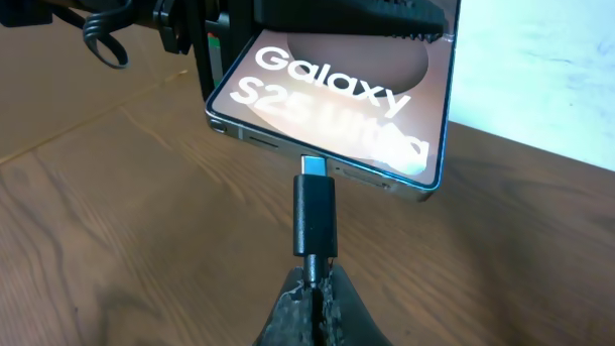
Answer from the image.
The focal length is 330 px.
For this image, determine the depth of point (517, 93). That's 46.9 centimeters.
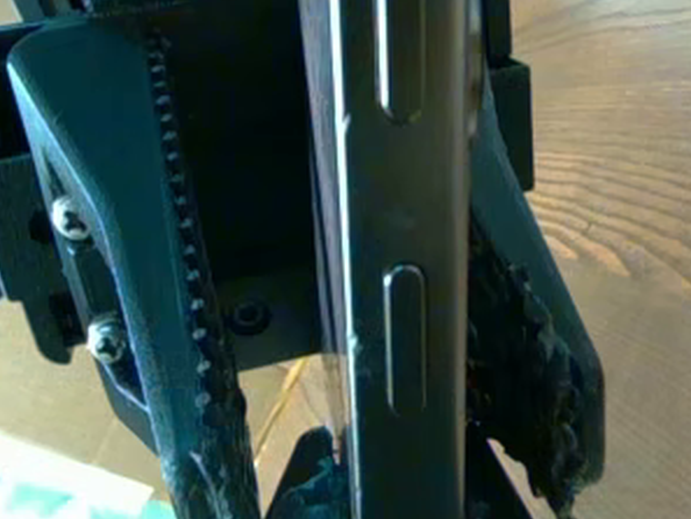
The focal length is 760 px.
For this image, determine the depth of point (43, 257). That's 13.9 centimeters.
